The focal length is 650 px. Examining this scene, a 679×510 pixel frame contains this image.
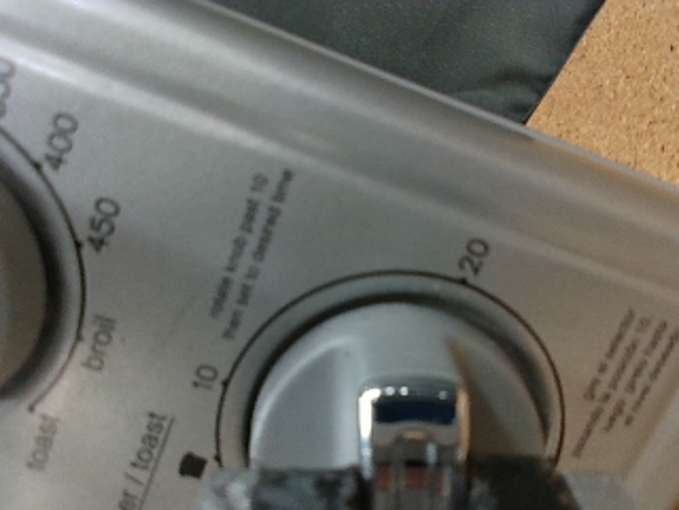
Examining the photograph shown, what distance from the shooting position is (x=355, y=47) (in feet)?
1.11

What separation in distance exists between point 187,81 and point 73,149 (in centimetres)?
1.4

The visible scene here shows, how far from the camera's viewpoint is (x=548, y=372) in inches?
3.15

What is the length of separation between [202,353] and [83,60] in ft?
0.11

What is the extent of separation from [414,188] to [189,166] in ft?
0.08

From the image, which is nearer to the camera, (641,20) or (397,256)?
(397,256)

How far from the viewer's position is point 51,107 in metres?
0.07

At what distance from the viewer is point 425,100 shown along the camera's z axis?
0.07 meters

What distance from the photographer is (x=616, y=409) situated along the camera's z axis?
0.271 ft

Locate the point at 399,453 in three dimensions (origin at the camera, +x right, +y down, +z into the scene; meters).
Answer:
(0.005, 0.020, 0.065)

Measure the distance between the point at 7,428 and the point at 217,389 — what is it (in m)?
0.03

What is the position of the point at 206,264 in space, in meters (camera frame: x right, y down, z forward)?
(-0.016, 0.001, 0.074)

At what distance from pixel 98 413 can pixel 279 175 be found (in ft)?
0.12

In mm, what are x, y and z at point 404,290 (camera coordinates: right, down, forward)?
(6, 4, 76)

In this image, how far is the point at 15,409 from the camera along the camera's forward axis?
3.08 inches

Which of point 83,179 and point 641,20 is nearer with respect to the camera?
point 83,179

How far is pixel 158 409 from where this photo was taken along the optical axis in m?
0.08

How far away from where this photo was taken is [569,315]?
0.08 metres

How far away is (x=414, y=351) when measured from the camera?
0.07 metres

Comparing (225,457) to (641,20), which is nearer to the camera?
(225,457)

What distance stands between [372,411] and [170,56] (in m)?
0.04
